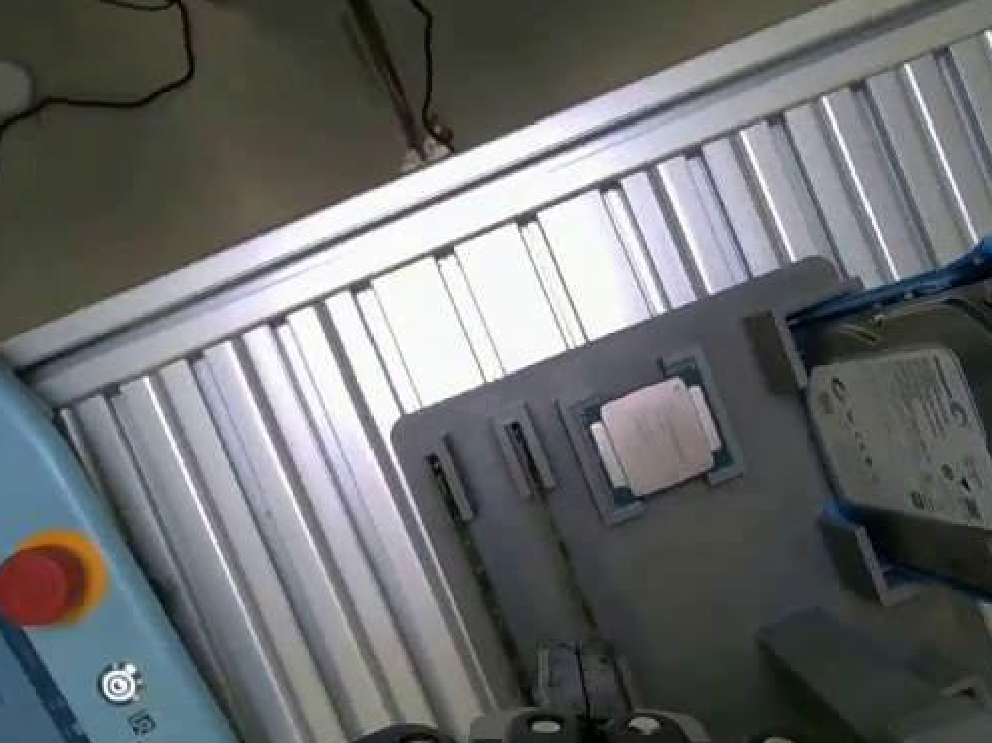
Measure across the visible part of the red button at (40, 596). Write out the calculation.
Actual size ≈ 2.8 cm
Opposite edges: (40, 547), (40, 623)
Size in the image = 623 - 547 = 76 px
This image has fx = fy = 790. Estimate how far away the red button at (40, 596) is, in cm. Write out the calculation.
Depth = focal length * actual size / size in the image = 790 * 2.8 / 76 = 29.1 cm
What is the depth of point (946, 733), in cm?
20.8
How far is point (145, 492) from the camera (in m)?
0.351
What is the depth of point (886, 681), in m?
0.249
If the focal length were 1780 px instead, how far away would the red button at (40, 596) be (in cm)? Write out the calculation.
Depth = focal length * actual size / size in the image = 1780 * 2.8 / 76 = 65.6 cm
